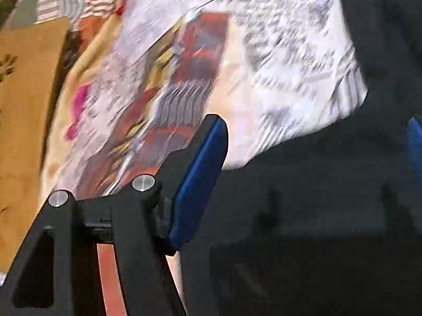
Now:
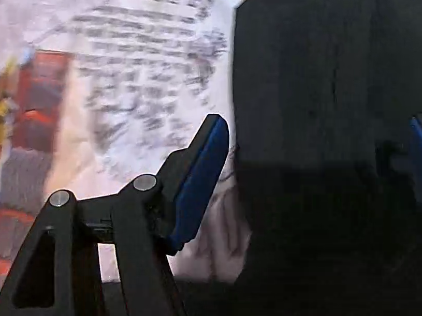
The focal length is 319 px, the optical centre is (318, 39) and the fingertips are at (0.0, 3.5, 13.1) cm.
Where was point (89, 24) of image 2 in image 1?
out of view
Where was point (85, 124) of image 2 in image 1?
[242, 55]
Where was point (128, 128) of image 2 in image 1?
[274, 54]
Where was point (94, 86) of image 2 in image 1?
[248, 31]
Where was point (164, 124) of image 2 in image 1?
[300, 49]
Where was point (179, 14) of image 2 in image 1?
out of view
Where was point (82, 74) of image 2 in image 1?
[238, 24]
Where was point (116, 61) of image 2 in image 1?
[261, 15]
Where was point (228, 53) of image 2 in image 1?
[336, 6]
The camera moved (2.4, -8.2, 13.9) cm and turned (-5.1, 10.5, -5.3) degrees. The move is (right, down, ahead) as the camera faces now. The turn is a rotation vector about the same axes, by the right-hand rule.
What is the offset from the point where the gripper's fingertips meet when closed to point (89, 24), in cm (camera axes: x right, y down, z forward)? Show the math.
In image 1: out of view, so can't triangulate
Estimated depth ≈ 19.7 cm
Right of the camera ≈ -17.4 cm
Down from the camera ≈ -1.1 cm
Offset = (right, down, depth) - fingertips = (-17.4, -1.1, 19.7) - (0.0, 3.5, 13.1) = (-17.4, -4.6, 6.6) cm
Between the fingers? no
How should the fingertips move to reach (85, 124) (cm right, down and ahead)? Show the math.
In image 1: (242, 55)
Lens distortion: too large to triangulate
Estimated depth ≈ 17.4 cm
Right of the camera ≈ -16.4 cm
Down from the camera ≈ 6.1 cm
Offset = (right, down, depth) - fingertips = (-16.4, 6.1, 17.4) - (0.0, 3.5, 13.1) = (-16.4, 2.6, 4.3) cm
Between the fingers? no
